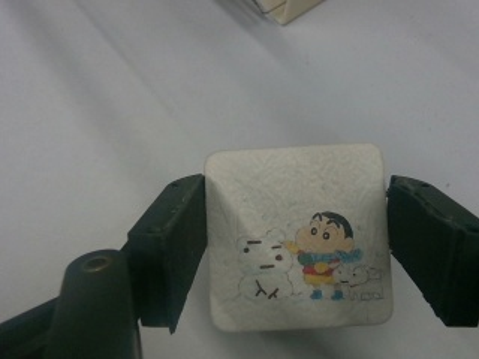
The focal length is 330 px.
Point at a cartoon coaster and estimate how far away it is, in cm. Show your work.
Location: (297, 198)
Endpoints: (292, 149), (303, 328)
Size in pixels = √((303 − 292)² + (328 − 149)²) = 179 px
Actual size ≈ 4.8 cm
Distance = focal length × actual size ÷ size in pixels = 330 × 4.8 ÷ 179 = 8.8 cm
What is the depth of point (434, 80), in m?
0.167
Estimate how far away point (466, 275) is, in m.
0.065
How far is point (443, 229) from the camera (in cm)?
6.9
